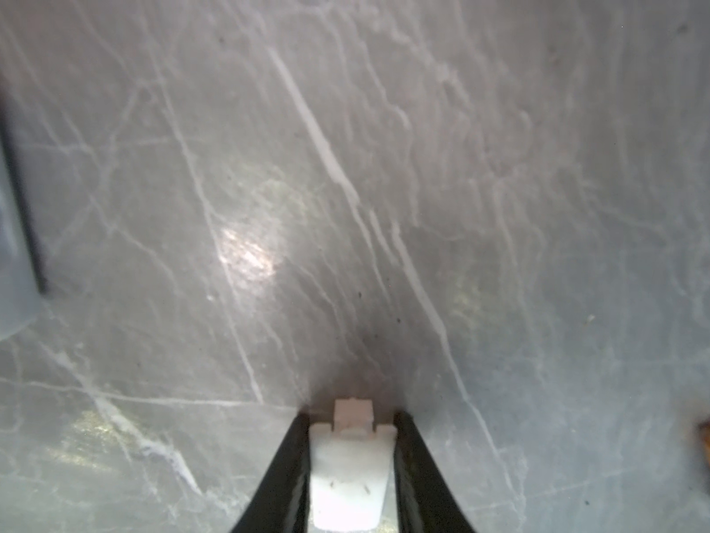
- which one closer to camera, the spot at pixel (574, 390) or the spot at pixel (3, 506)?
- the spot at pixel (574, 390)
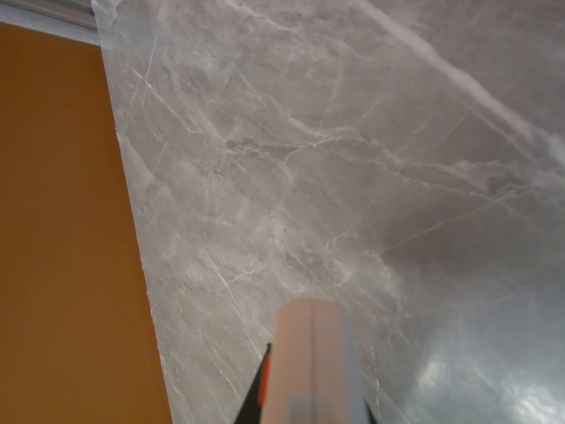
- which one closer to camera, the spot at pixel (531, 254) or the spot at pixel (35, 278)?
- the spot at pixel (531, 254)
